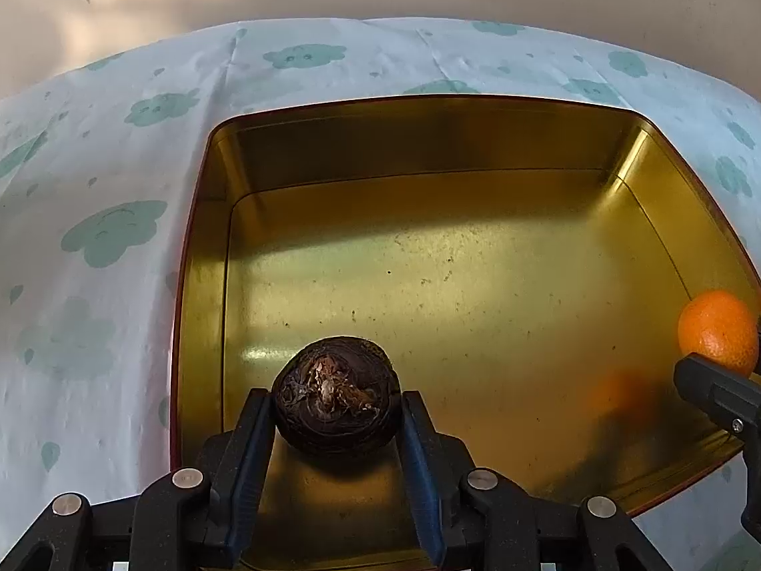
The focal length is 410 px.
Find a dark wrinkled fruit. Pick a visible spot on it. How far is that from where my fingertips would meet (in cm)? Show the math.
Where the fingertips would meet: at (332, 400), depth ≈ 13.1 cm
Dark wrinkled fruit: at (336, 397), depth ≈ 10.4 cm
Forward = object depth - fingertip depth = 10.4 - 13.1 = -2.7 cm
Right of the fingertips ≈ 0.1 cm
Down from the fingertips ≈ -0.8 cm
Total distance = sqrt(forward^2 + right^2 + down^2) = sqrt((-2.7)^2 + 0.1^2 + (-0.8)^2) = 2.8 cm
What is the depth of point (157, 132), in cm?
25.2
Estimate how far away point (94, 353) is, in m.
0.164
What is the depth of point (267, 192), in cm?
20.7
